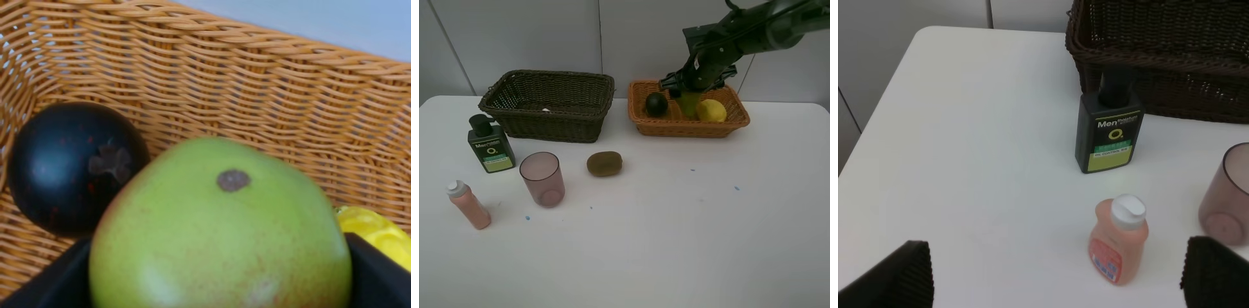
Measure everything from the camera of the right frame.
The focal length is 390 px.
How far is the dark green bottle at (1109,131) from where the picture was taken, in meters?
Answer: Approx. 0.474 m.
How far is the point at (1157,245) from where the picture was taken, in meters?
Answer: Approx. 0.462 m.
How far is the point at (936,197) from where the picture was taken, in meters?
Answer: Approx. 0.504 m.
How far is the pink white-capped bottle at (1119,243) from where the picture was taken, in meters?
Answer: Approx. 0.382 m.
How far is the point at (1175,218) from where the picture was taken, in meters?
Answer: Approx. 0.487 m.
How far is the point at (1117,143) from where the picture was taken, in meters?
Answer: Approx. 0.495 m.
